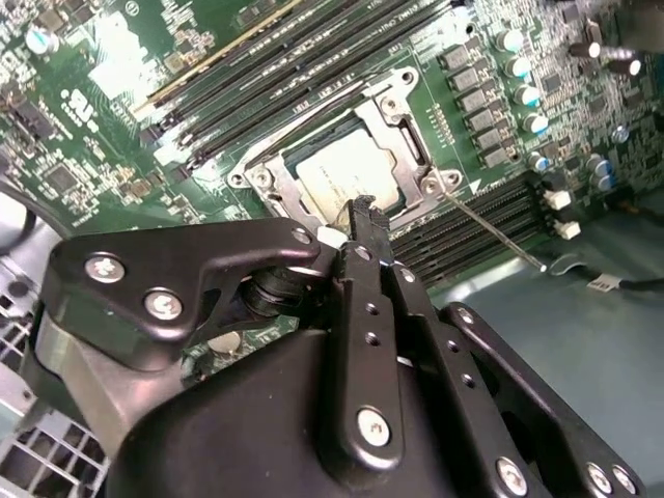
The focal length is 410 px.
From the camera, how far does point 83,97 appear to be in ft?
0.60

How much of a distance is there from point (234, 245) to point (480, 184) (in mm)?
156

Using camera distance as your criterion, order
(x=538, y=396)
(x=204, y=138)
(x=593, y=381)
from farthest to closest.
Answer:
(x=204, y=138)
(x=593, y=381)
(x=538, y=396)

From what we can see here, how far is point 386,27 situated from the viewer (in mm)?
174

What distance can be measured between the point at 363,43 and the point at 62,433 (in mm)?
260

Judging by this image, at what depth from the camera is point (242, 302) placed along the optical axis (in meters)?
0.11

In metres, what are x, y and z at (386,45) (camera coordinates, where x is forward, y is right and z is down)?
(0.176, 0.024, -0.087)

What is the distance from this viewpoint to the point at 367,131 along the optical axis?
190 mm

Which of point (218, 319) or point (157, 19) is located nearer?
point (218, 319)

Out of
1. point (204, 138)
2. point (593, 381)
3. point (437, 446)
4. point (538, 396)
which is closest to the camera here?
point (437, 446)

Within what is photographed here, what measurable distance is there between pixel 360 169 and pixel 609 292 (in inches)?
5.17

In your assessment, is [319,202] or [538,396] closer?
[538,396]

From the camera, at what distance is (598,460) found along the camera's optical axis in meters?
0.09

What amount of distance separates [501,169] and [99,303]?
196 millimetres

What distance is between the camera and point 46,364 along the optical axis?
0.245 ft

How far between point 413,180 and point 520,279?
8.6cm

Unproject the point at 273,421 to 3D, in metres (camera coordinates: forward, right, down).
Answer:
(0.066, -0.009, 0.028)

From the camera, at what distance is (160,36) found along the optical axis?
17.3cm

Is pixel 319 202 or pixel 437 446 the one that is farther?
pixel 319 202

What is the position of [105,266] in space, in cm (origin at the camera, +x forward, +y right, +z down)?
(7.2, -4.0, 0.4)

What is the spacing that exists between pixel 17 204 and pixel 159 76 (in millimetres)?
113

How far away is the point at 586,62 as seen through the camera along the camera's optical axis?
0.610ft

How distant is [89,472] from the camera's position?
23.3 cm
